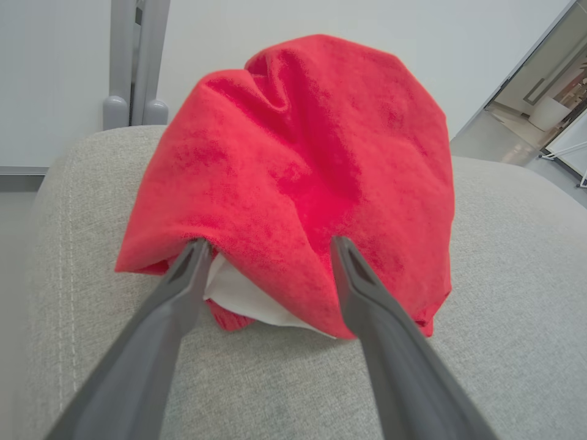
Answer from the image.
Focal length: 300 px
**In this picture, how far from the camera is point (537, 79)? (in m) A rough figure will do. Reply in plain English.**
Point (537, 79) has a depth from the camera of 3.65 m.

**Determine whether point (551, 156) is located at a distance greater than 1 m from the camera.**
yep

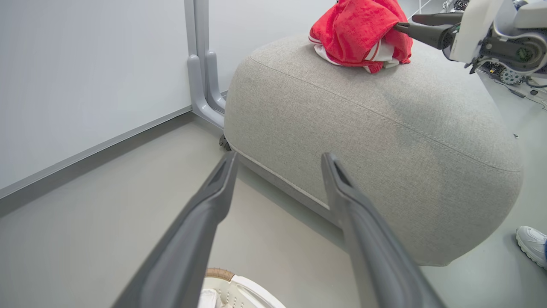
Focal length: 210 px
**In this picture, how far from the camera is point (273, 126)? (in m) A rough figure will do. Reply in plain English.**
Point (273, 126) has a depth from the camera of 0.41 m.

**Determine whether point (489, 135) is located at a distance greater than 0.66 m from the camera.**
nope

